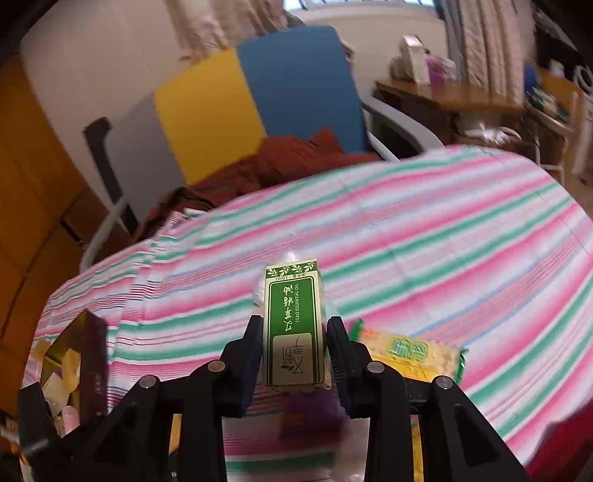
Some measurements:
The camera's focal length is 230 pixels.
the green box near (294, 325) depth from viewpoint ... 109 mm.
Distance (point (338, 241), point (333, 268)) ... 39 mm.
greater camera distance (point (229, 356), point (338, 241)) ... Point (338, 241).
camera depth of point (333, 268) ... 255 mm.
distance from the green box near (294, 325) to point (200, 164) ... 880 mm.
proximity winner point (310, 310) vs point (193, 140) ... Point (310, 310).
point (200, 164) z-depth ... 827 mm.
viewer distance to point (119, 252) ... 454 mm.
